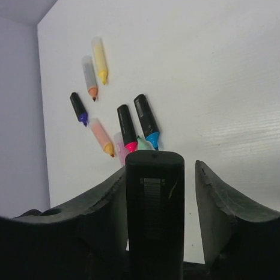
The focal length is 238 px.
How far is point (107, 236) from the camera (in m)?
0.091
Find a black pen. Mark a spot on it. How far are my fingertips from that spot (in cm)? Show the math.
Where the fingertips would meet: pixel (165, 168), depth ~ 14.9 cm
Black pen: pixel (155, 220), depth ~ 12.1 cm
Ahead = object depth - fingertip depth = 12.1 - 14.9 = -2.8 cm
Right of the fingertips ~ -0.4 cm
Down from the fingertips ~ 2.3 cm
Total distance = sqrt(ahead**2 + right**2 + down**2) = sqrt((-2.8)**2 + (-0.4)**2 + 2.3**2) = 3.6 cm
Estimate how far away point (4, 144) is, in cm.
61.9
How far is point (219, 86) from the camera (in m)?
0.300
